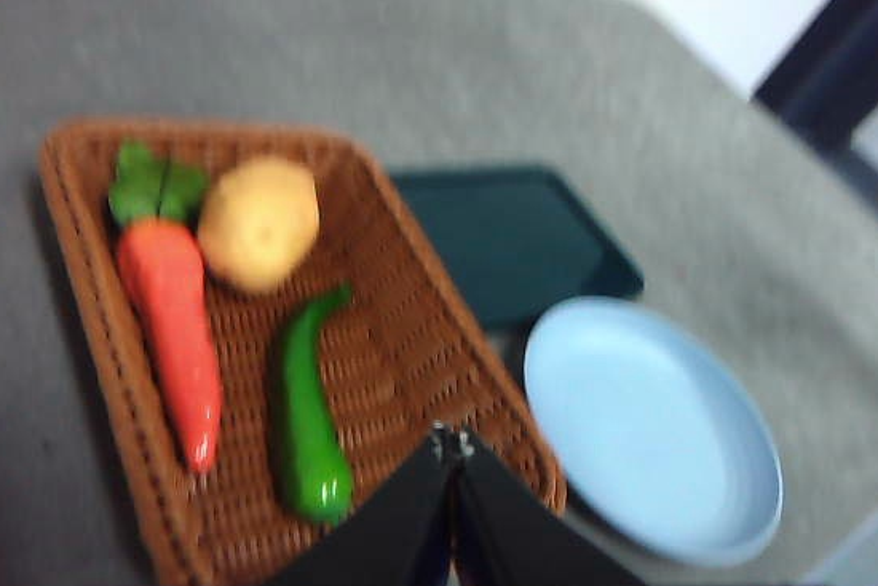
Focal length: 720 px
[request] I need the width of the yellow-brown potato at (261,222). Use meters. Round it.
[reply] roughly 0.07 meters
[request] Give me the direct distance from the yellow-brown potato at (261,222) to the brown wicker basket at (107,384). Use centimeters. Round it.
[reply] I'd say 12 centimeters.
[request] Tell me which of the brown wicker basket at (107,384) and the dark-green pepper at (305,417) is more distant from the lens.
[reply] The dark-green pepper lies farther out.
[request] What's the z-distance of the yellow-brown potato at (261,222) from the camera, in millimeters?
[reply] Approximately 381 millimeters.
